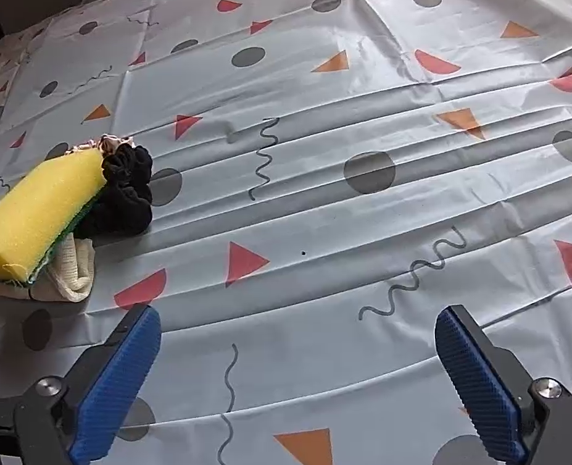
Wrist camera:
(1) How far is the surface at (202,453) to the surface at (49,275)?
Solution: approx. 13.8 centimetres
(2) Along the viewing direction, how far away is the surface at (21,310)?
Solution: approx. 22.1 centimetres
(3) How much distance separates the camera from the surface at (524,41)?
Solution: approx. 24.0 centimetres
